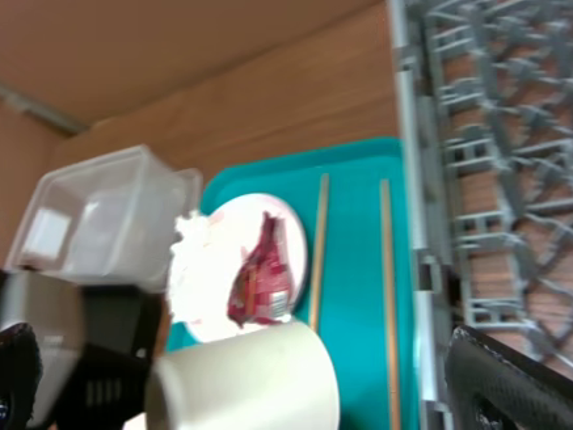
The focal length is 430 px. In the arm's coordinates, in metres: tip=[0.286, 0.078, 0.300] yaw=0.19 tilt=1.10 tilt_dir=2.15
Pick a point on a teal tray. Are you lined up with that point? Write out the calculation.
Teal tray: pixel (358, 220)
Spot straight below the gripper: (494, 416)
Gap right in the picture ≈ -0.081 m
Gap up in the picture ≈ 0.184 m
Picture right, in the arm's axes = (cos(yaw), sin(yaw)) = (cos(0.19), sin(0.19)) = (0.982, 0.189)
Picture up, in the arm's axes = (-sin(yaw), cos(yaw)) = (-0.189, 0.982)
Move = gap right × picture right + gap up × picture up = -0.081 × (0.982, 0.189) + 0.184 × (-0.189, 0.982) = (-0.114, 0.165) m
Goal = tip + move = (0.286, 0.078) + (-0.114, 0.165) = (0.172, 0.243) m
Distance to move = √((-0.114)² + 0.165²) = 0.201 m
Lined up (within 0.02 m)? 0.201 ≥ 0.02, so no
